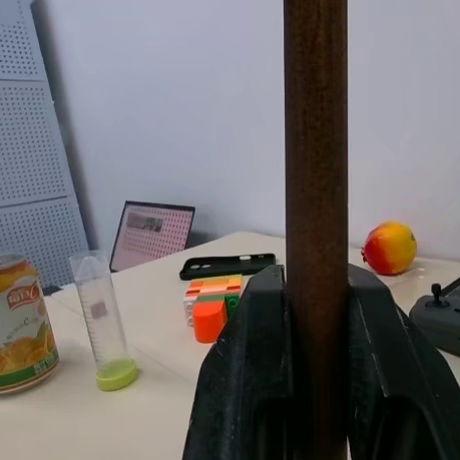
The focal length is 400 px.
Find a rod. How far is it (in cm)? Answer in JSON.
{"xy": [315, 22], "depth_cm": 6.7}
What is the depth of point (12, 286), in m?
0.34
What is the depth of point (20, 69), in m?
1.21
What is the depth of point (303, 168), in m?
0.07
